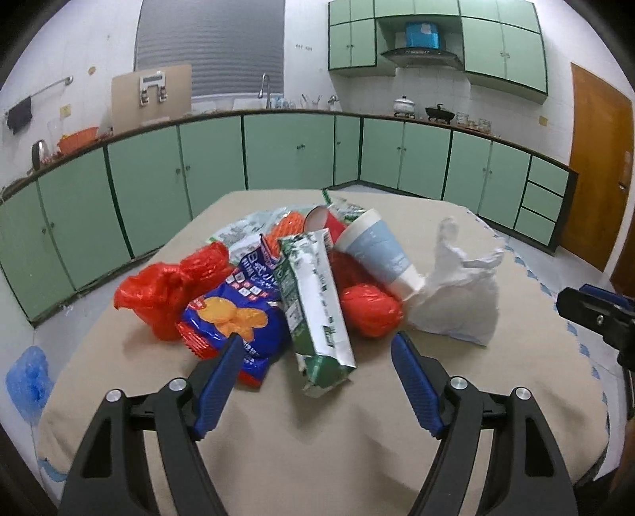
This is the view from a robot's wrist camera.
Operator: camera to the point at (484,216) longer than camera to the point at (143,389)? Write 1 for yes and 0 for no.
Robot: 1
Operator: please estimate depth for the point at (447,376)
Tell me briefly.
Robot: Approximately 0.076 m.
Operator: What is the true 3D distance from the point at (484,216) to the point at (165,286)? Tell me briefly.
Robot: It comes to 2.210 m.
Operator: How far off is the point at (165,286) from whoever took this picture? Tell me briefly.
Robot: 0.159 m from the camera.
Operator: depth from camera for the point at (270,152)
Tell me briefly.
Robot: 1.530 m.
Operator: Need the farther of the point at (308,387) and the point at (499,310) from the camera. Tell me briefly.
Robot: I think the point at (499,310).
